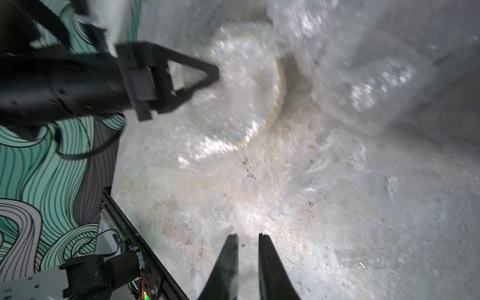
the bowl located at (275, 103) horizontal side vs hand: right
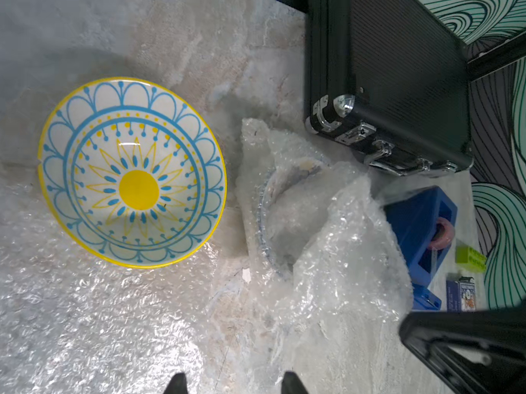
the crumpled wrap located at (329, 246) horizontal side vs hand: right
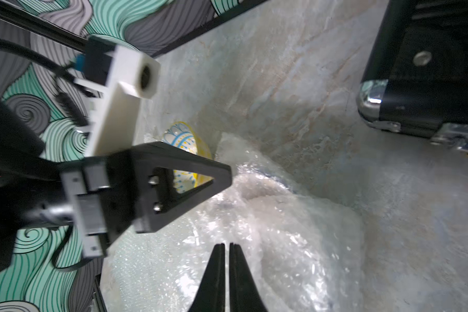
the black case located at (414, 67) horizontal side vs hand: right
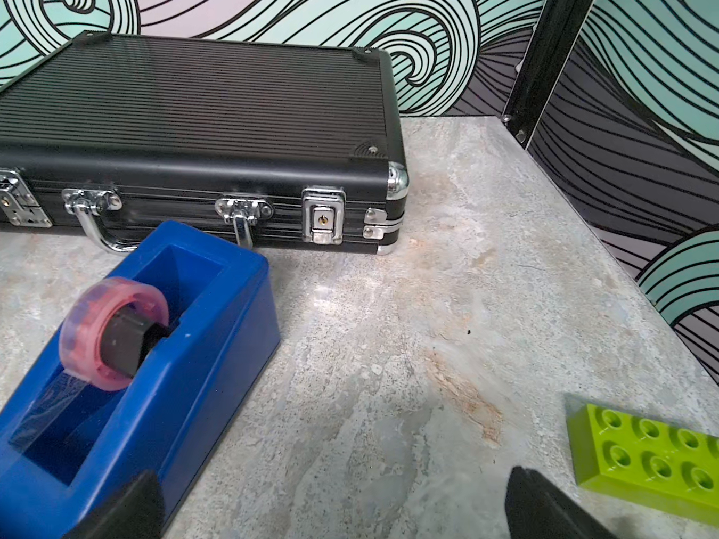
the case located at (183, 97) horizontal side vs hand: left
